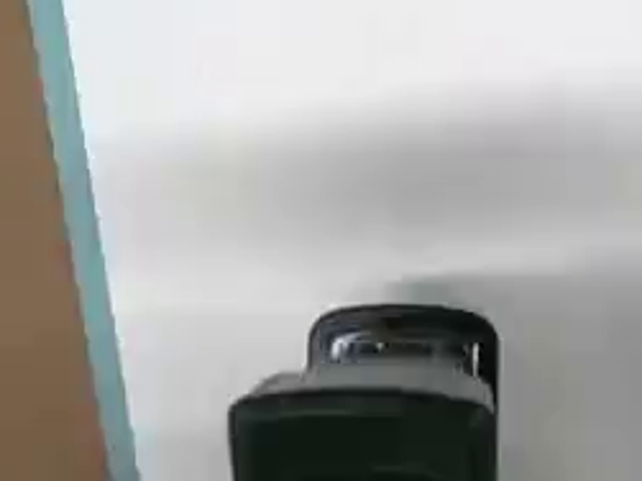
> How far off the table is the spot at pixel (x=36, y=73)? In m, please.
0.000m
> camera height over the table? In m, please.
0.260m
